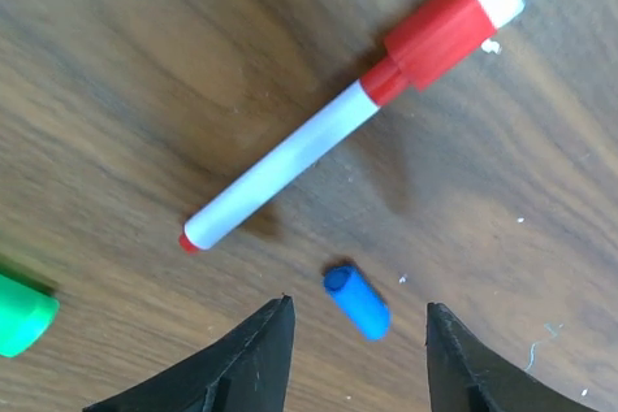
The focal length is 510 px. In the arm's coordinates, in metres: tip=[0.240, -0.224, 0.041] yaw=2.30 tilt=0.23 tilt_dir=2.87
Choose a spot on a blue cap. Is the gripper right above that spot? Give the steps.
Blue cap: pixel (346, 286)
Where the gripper would land: (343, 246)
Offset right in the picture ~ 0.000 m
Offset up in the picture ~ -0.012 m
Picture right, in the arm's axes = (cos(yaw), sin(yaw)) = (cos(2.30), sin(2.30)) = (-0.666, 0.746)
Picture up, in the arm's axes = (-sin(yaw), cos(yaw)) = (-0.746, -0.666)
Move = offset right * picture right + offset up * picture up = 0.000 * (-0.666, 0.746) + (-0.012) * (-0.746, -0.666) = (0.009, 0.008) m
Target = tip + move = (0.240, -0.224) + (0.009, 0.008) = (0.249, -0.216) m
Distance to move = sqrt(0.009**2 + 0.008**2) = 0.012 m
Lined up (within 0.02 m)? 0.012 < 0.02, so yes
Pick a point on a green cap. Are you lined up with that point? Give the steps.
Green cap: pixel (5, 315)
Where the gripper would land: (343, 246)
Offset right in the picture ~ -0.099 m
Offset up in the picture ~ 0.001 m
Picture right, in the arm's axes = (cos(yaw), sin(yaw)) = (cos(2.30), sin(2.30)) = (-0.666, 0.746)
Picture up, in the arm's axes = (-sin(yaw), cos(yaw)) = (-0.746, -0.666)
Move = offset right * picture right + offset up * picture up = -0.099 * (-0.666, 0.746) + 0.001 * (-0.746, -0.666) = (0.065, -0.075) m
Target = tip + move = (0.240, -0.224) + (0.065, -0.075) = (0.305, -0.299) m
Distance to move = sqrt(0.065**2 + (-0.075)**2) = 0.099 m
Lined up (within 0.02 m)? 0.099 >= 0.02, so no
